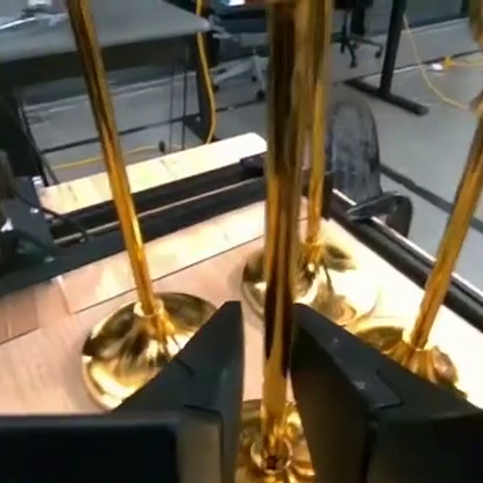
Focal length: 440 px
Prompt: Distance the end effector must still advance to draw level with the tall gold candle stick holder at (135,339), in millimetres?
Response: 60

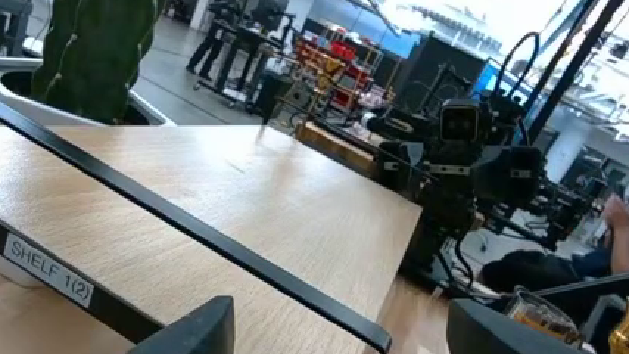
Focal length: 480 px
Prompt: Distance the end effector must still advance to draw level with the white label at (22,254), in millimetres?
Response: 58

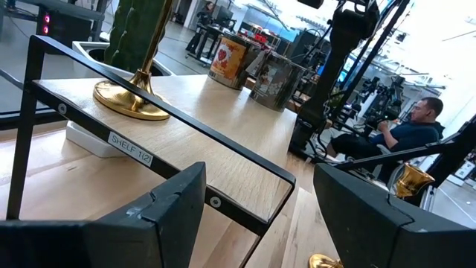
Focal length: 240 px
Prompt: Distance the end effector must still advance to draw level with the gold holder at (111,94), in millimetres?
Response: 115

